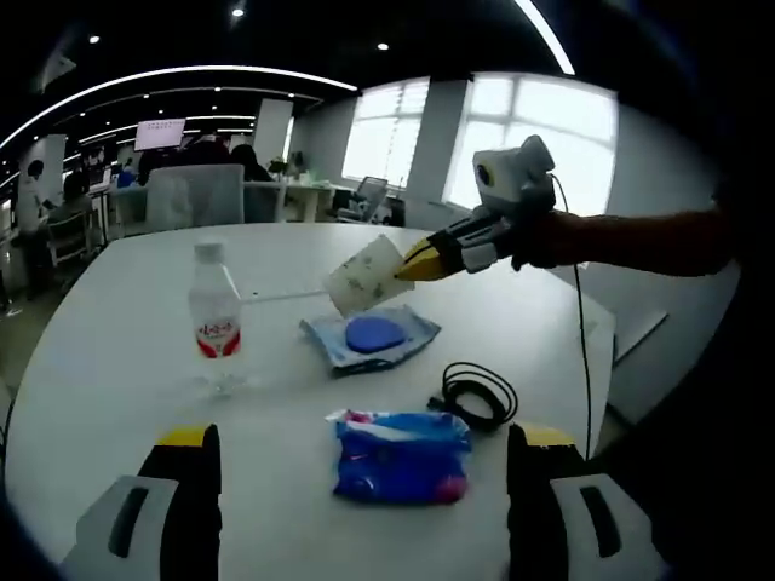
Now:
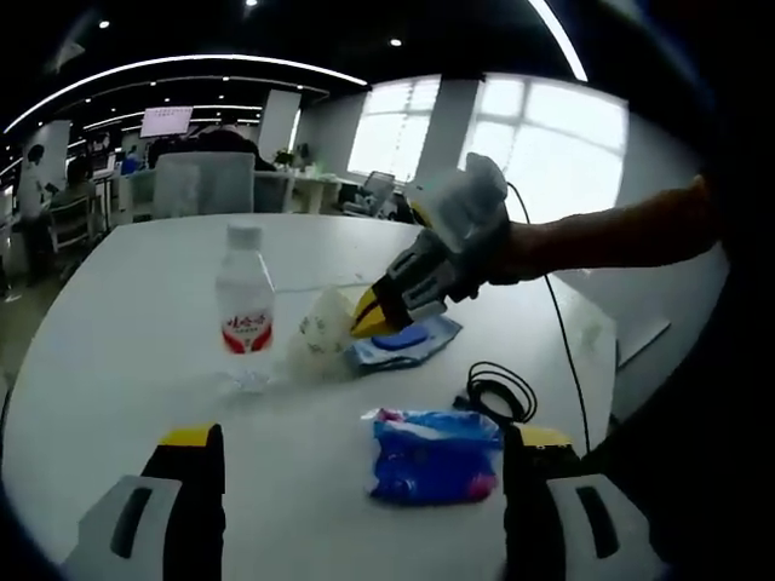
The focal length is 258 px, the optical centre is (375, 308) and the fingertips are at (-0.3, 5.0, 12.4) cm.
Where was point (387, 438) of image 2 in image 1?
[348, 438]
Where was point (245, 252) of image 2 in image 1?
[210, 265]
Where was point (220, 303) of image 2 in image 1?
[192, 312]
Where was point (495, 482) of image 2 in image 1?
[470, 483]
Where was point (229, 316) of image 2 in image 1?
[200, 324]
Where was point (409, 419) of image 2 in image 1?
[378, 420]
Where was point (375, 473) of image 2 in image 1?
[338, 473]
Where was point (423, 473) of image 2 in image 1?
[385, 474]
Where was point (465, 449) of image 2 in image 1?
[433, 450]
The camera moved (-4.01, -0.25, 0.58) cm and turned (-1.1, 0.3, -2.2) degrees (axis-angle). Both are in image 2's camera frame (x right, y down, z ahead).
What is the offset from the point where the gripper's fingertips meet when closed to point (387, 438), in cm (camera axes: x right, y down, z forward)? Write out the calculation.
Same point in image 1: (348, 438)
Lens distortion: too large to triangulate
Depth by eye ≈ 20.6 cm
Right of the camera ≈ 1.0 cm
Down from the camera ≈ 11.4 cm
From the fingertips = (right, down, depth) − fingertips = (1.0, 11.4, 20.6) − (-0.3, 5.0, 12.4) = (1.3, 6.4, 8.2) cm
Between the fingers? no
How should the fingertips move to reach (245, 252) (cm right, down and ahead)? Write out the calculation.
Same point in image 1: (210, 265)
Lens distortion: too large to triangulate
Depth by eye ≈ 18.2 cm
Right of the camera ≈ -10.3 cm
Down from the camera ≈ -4.4 cm
From the fingertips = (right, down, depth) − fingertips = (-10.3, -4.4, 18.2) − (-0.3, 5.0, 12.4) = (-10.0, -9.4, 5.8) cm
Between the fingers? no
